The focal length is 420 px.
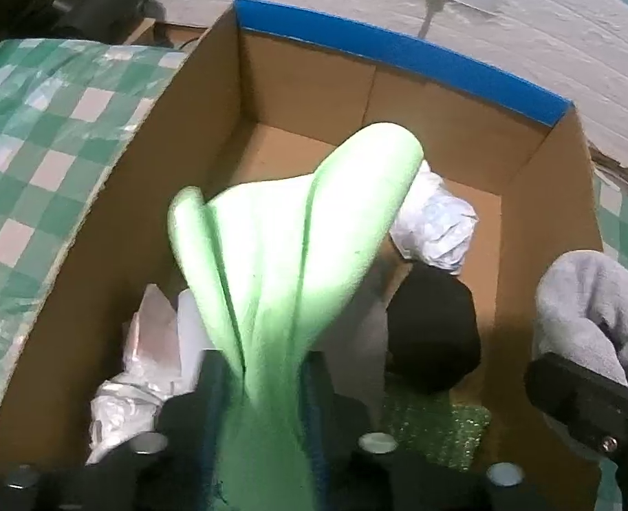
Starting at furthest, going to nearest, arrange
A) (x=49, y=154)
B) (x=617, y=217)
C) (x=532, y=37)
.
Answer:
(x=532, y=37) > (x=617, y=217) > (x=49, y=154)

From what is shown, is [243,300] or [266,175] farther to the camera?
[266,175]

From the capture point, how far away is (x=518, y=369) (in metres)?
0.22

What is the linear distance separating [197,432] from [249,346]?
0.04 metres

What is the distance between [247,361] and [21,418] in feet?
0.33

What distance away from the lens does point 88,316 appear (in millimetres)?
170

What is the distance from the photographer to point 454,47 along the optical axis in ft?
2.54

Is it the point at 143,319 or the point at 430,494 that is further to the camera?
the point at 143,319

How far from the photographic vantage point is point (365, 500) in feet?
0.23

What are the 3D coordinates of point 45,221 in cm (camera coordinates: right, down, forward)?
(-20.3, -2.6, 27.3)

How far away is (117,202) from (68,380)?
0.09 meters

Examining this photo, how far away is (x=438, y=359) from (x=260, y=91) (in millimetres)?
218

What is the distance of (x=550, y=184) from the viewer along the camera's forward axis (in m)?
0.24

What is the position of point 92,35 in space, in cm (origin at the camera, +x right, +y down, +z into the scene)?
(-40.4, -41.9, 63.6)

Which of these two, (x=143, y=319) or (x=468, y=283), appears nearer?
(x=143, y=319)

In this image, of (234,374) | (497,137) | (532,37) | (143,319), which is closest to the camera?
(234,374)

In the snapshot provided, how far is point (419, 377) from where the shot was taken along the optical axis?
0.23m

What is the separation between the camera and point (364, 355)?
214 millimetres

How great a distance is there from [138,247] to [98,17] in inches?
27.57

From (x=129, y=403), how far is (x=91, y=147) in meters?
0.22

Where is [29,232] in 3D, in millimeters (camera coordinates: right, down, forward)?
(-214, -17, 267)

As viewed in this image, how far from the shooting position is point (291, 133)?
0.32 meters

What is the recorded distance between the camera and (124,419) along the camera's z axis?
0.556 feet
